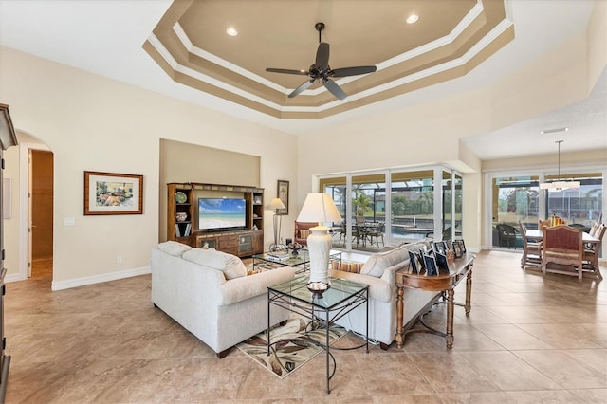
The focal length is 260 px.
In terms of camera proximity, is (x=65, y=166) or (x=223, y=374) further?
(x=65, y=166)

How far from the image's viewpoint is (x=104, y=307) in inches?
132

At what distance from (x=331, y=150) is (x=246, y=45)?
3.42 m

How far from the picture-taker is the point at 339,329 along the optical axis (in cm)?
281

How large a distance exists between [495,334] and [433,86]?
4.08 metres

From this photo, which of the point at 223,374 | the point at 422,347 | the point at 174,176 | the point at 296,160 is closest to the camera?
the point at 223,374

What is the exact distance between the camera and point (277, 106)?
6.41 metres

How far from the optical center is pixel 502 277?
4.87 m

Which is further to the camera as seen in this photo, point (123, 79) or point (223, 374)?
point (123, 79)

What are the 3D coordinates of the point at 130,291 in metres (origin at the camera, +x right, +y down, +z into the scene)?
(-2.61, 1.35, 3.96)

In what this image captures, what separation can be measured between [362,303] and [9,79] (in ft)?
18.0

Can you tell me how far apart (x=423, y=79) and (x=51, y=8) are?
540cm

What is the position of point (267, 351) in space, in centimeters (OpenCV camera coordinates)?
(-32, 136, 239)

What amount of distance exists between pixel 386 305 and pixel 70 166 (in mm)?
5011

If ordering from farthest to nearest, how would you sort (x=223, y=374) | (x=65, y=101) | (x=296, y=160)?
(x=296, y=160), (x=65, y=101), (x=223, y=374)

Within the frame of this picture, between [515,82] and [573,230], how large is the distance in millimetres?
2982

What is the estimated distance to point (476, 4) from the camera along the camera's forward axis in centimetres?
350

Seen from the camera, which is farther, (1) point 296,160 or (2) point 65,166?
(1) point 296,160

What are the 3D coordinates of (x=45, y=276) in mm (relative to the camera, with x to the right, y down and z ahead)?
(-4571, 1322, 4652)

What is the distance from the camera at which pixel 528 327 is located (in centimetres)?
291

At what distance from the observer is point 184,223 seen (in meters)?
5.34

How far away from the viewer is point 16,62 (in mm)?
3703

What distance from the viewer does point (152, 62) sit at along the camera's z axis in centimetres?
402
